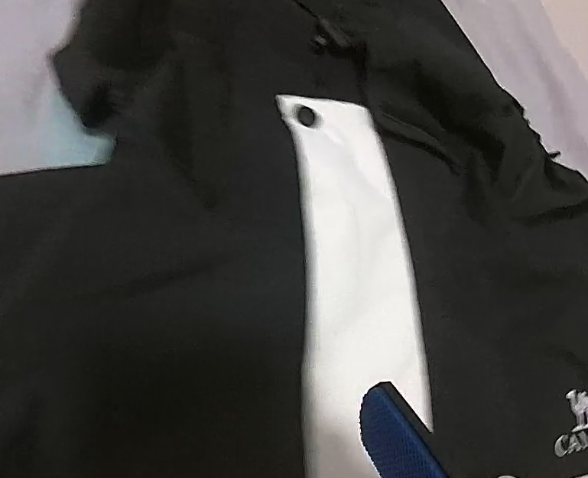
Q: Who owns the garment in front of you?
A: I can't tell from the photo.
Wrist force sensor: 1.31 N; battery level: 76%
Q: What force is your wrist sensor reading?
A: 1.31 N
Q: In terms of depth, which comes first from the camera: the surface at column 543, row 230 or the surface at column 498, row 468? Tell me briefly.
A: Going with the surface at column 498, row 468.
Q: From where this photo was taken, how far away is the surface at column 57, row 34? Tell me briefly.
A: Roughly 268 mm.
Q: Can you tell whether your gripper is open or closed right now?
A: No, too little of it is visible.
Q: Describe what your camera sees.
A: A dark hooded garment is spread out on a pale surface, with a white strip running down its middle and a dark round spot near the strip's top. A light logo with an animal figure is partly visible at the right edge. A blue, textured piece with a dark edge pokes in from the bottom, over the white strip.
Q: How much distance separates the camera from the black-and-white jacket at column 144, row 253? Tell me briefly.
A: Close to 180 mm.
